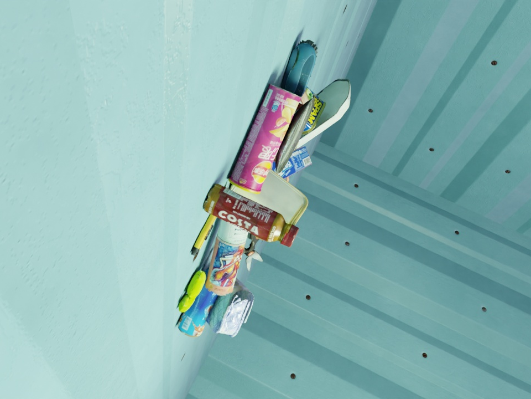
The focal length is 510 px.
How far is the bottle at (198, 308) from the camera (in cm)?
126.5
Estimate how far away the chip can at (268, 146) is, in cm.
101.3
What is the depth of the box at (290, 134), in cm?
121.2
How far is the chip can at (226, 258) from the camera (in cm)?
116.0
